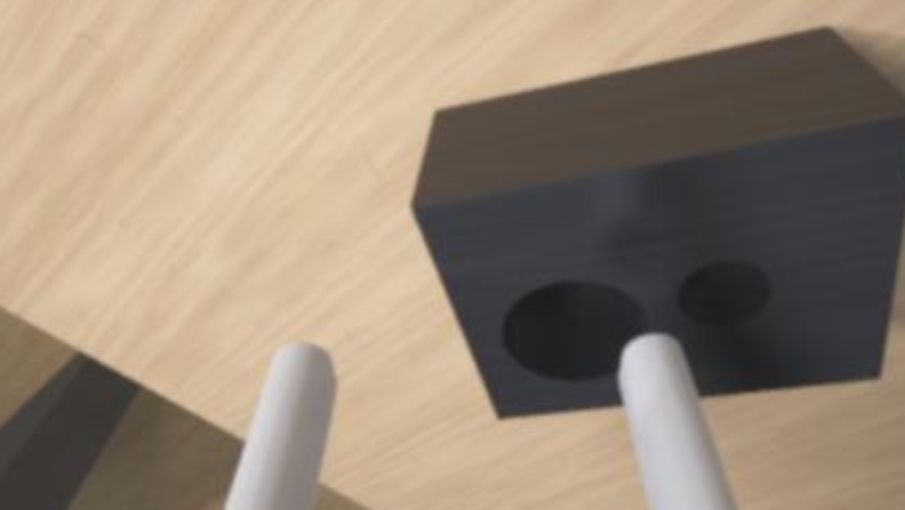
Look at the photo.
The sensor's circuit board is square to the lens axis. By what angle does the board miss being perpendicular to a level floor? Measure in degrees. about 48°
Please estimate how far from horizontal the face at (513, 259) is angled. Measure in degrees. about 0°
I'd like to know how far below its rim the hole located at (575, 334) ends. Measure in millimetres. about 35 millimetres
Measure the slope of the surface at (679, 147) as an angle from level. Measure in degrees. about 89°
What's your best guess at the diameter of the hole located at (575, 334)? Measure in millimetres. about 40 millimetres
